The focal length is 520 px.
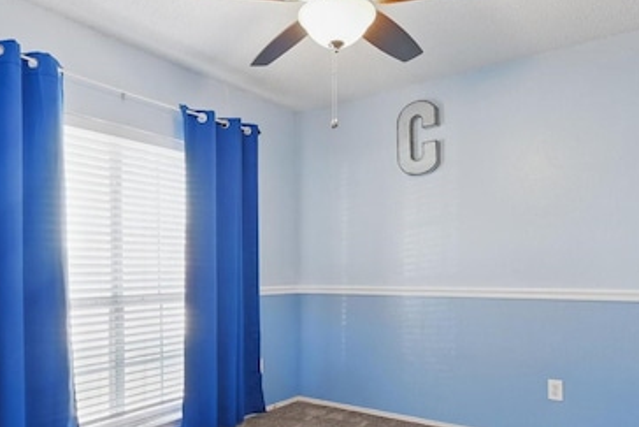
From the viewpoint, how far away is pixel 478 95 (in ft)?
11.3

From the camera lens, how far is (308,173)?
4.17 m

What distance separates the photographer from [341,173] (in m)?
4.01

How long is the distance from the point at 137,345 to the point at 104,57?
62.0 inches

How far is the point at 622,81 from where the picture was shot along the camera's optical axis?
119 inches

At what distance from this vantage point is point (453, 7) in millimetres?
2663

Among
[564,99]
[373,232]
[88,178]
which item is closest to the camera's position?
[88,178]

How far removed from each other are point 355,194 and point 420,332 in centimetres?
111

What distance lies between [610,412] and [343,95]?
2609 millimetres

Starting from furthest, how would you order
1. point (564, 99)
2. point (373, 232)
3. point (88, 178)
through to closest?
point (373, 232)
point (564, 99)
point (88, 178)

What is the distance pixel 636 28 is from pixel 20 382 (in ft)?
11.4

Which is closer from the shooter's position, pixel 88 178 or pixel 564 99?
pixel 88 178

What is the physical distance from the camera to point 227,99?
361 centimetres

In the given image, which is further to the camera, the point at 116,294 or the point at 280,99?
the point at 280,99

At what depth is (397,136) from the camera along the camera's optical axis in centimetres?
375

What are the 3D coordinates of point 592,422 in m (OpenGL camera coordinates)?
(1.50, -1.16, -2.89)

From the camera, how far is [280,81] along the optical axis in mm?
3623

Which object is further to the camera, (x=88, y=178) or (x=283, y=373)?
(x=283, y=373)

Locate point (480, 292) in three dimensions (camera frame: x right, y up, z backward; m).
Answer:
(1.00, -0.51, -3.30)

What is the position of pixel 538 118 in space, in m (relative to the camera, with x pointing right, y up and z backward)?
(1.27, 0.54, -3.25)

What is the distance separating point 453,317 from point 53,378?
2375 mm

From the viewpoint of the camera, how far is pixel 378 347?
12.0 ft

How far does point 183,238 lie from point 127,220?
15.4 inches
